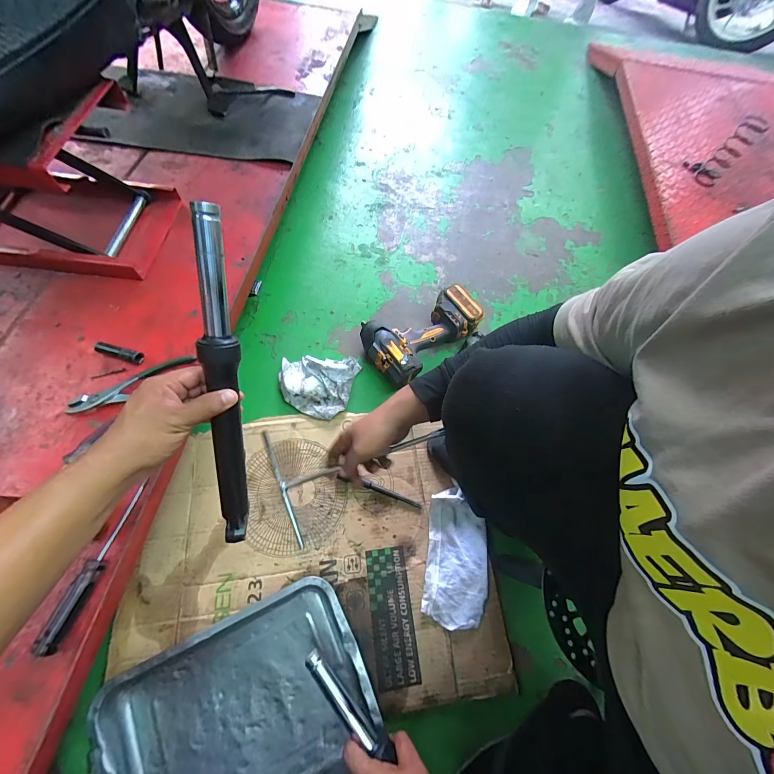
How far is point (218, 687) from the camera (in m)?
0.448
